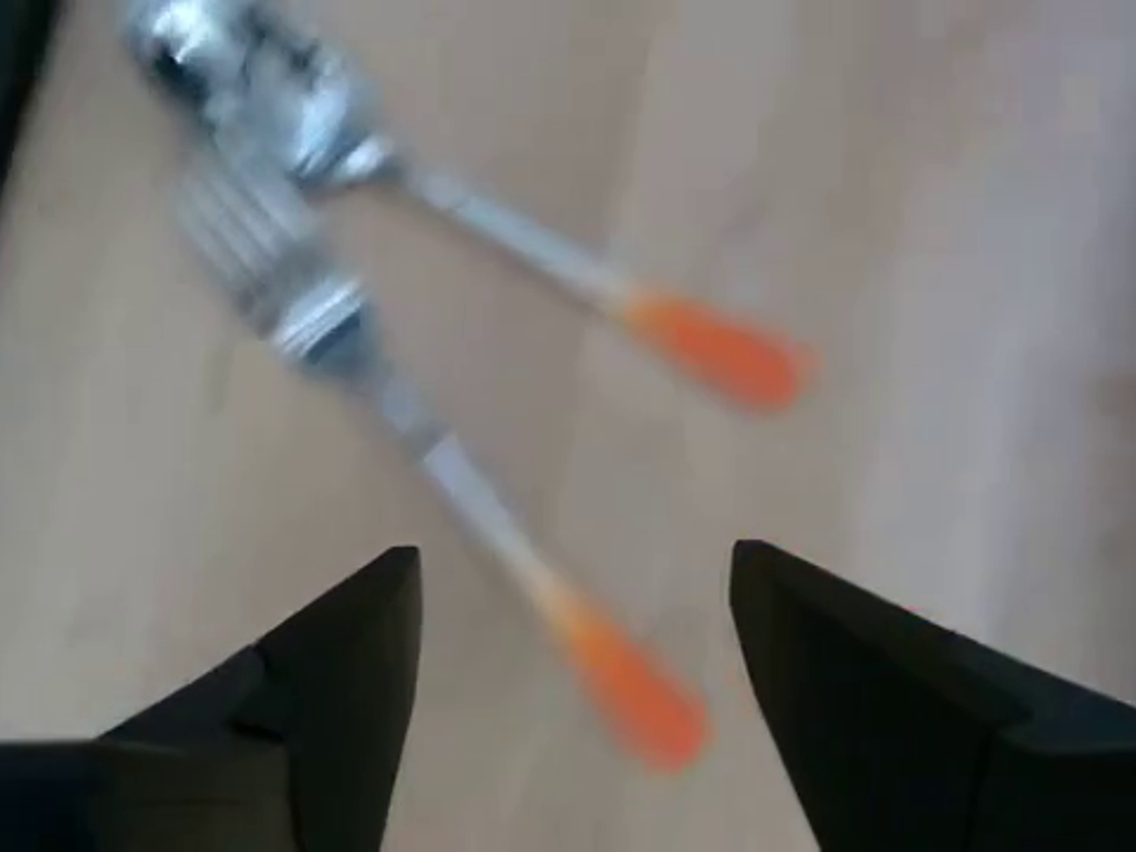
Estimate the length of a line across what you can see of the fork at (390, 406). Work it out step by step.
Actual size ~ 20.2 cm
Endpoints: (200, 163), (672, 768)
Size in the image = sqrt((672 - 200)**2 + (768 - 163)**2) = 767 px
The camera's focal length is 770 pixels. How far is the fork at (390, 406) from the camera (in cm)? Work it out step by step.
Distance = focal length * actual size / size in the image = 770 * 20.2 / 767 = 20.3 cm
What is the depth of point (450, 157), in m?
0.210
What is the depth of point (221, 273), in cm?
19.6
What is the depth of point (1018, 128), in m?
0.243
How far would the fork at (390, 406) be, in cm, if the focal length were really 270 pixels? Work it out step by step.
Distance = focal length * actual size / size in the image = 270 * 20.2 / 767 = 7.1 cm
